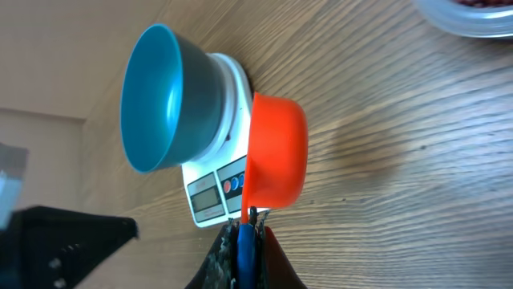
- How long is the orange scoop in reality in mm? Just the number.
= 55
- What depth would a depth sensor at the camera report for the blue bowl in mm? Just the number.
= 373
- would the orange scoop be more than 50mm across
= No
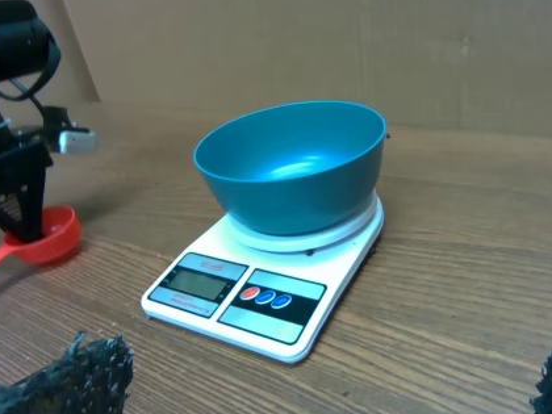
- What depth would a depth sensor at the camera report for the scoop located at <45, 250> in mm? Just the number.
= 412
- would the bowl located at <287, 162> be more than 59mm across
= Yes
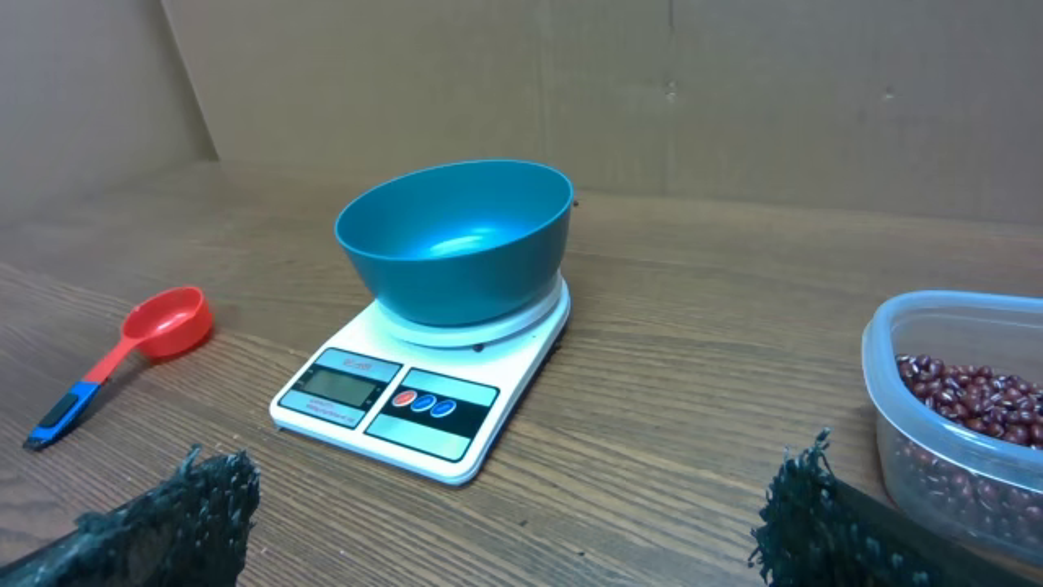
- What depth would a depth sensor at the camera report for the scoop located at <168, 323> in mm? Just the number.
= 449
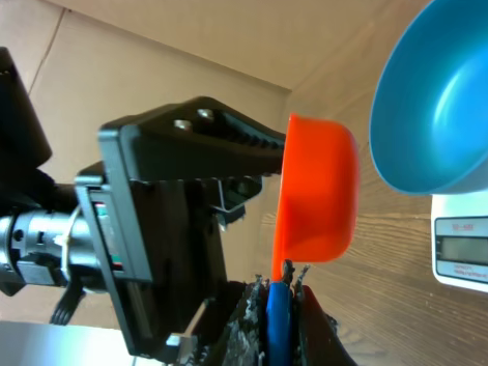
- What depth would a depth sensor at the camera report for the orange scoop in mm? Just the number.
= 116
